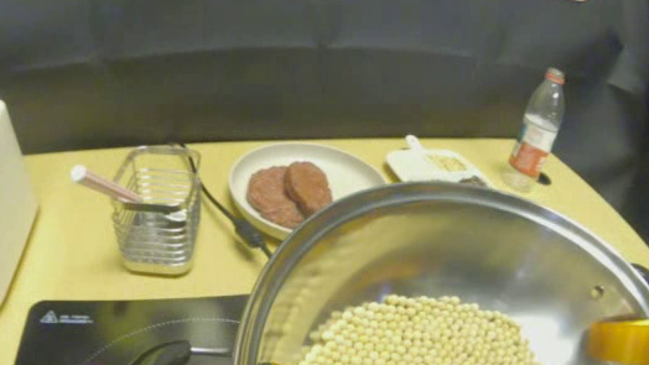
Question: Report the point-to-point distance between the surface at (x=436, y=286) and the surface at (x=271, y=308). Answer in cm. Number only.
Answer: 14

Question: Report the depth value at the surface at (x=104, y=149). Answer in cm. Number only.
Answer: 55

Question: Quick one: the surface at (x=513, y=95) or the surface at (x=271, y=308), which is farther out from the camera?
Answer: surface at (x=513, y=95)

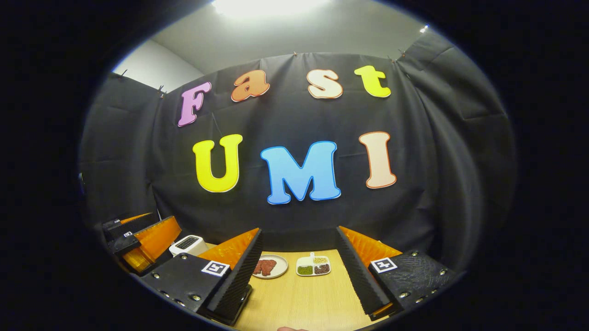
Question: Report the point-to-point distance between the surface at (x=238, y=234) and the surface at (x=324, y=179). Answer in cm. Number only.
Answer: 58

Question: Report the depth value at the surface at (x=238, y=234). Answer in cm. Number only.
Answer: 71

